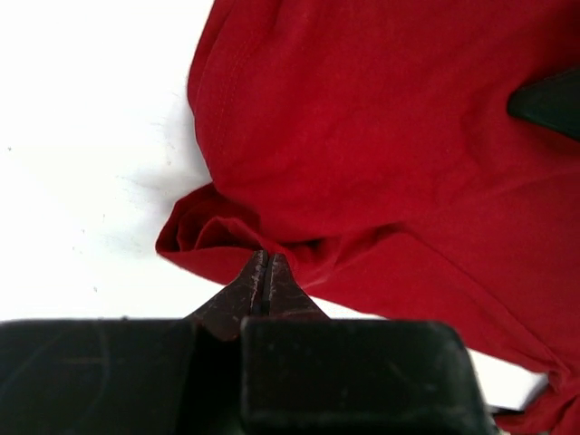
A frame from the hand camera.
| the point at <82, 304> camera distance | 0.26 m |
| closer to viewer the point at <354, 279> vs the dark red t-shirt at <381, 136> | the dark red t-shirt at <381, 136> |
| camera range to the point at <99, 373> | 0.03 m |
| the point at <170, 253> camera distance | 0.20 m |
| distance from camera to the point at <43, 232> | 0.23 m |
| foreground pick, the point at <297, 231> vs the point at <203, 40> | the point at <203, 40> |
| Distance (the dark red t-shirt at <381, 136>, the point at <354, 279>) | 0.10 m |
